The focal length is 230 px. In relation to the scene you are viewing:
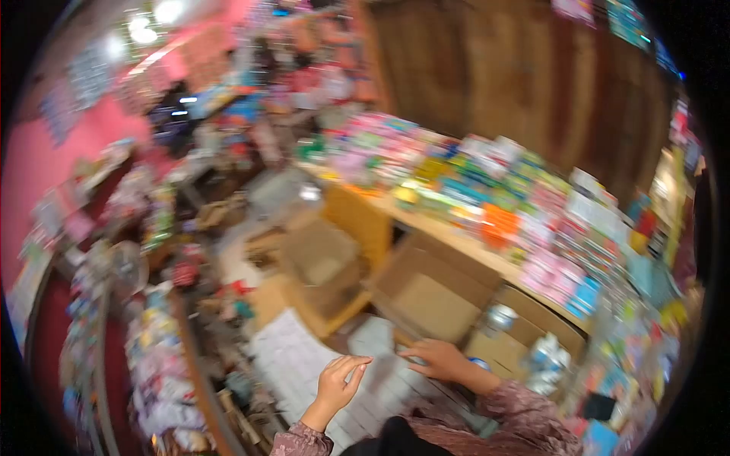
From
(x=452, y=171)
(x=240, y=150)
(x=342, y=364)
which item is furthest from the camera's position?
(x=240, y=150)

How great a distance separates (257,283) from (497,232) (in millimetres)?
1799

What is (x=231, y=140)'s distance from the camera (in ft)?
5.410

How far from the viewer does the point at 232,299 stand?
5.232 ft

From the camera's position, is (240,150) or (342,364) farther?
(240,150)

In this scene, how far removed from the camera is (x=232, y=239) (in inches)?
84.57

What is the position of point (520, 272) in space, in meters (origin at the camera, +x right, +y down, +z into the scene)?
(0.524, 0.141, 0.596)

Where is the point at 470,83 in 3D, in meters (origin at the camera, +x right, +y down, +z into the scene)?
(1.309, -1.636, 2.036)

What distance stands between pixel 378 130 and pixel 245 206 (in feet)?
5.838

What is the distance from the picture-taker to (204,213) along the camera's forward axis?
7.446ft

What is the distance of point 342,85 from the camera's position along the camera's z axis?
1.223m

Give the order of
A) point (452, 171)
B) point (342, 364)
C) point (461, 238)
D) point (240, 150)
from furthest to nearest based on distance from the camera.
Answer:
point (240, 150) → point (452, 171) → point (461, 238) → point (342, 364)

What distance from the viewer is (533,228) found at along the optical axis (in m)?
0.615

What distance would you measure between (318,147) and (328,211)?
15.58 inches

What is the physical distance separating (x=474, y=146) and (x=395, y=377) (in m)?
1.311

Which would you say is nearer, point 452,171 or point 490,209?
point 490,209

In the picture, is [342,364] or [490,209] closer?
[342,364]

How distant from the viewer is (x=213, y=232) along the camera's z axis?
7.221 ft

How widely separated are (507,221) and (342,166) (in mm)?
807

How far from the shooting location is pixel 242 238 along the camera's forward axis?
2.107 metres

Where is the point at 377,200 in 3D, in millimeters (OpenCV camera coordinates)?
(89, -109, 941)

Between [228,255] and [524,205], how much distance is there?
7.815ft

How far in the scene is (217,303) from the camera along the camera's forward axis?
1.488 m
